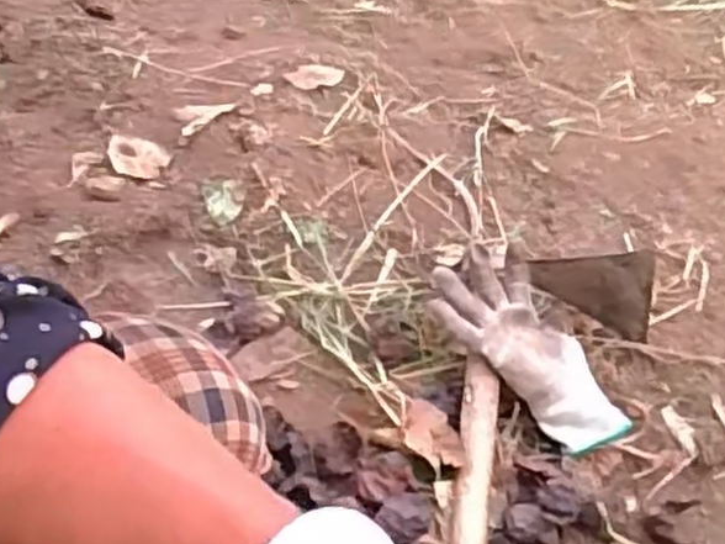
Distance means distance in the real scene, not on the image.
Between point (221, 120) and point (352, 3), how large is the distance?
15.73 inches

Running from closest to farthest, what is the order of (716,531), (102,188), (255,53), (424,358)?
1. (716,531)
2. (424,358)
3. (102,188)
4. (255,53)

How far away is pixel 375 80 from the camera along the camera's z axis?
1.180 meters

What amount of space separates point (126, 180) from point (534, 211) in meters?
0.473

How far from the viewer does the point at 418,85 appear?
1.203 meters

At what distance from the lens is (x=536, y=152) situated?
1122mm

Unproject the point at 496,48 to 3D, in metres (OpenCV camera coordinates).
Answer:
(0.194, -0.325, 1.281)

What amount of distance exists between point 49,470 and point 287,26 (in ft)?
3.638

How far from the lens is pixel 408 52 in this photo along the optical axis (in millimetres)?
1260

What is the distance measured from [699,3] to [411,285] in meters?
0.809

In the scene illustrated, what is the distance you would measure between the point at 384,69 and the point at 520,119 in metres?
0.199

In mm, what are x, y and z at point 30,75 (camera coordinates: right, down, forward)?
(-436, -257, 1130)

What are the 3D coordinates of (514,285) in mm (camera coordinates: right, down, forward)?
(145, 12, 863)

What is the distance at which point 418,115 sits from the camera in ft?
3.786

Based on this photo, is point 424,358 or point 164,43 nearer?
point 424,358

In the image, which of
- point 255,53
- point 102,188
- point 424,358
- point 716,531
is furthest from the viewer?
point 255,53

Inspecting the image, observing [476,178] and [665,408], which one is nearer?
[665,408]

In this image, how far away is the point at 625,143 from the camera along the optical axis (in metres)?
1.145

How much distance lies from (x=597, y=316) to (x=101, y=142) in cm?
60.0

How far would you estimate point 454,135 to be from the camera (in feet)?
3.712

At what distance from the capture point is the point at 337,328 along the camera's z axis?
0.900 meters

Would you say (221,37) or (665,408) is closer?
(665,408)

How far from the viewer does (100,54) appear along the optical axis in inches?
45.17
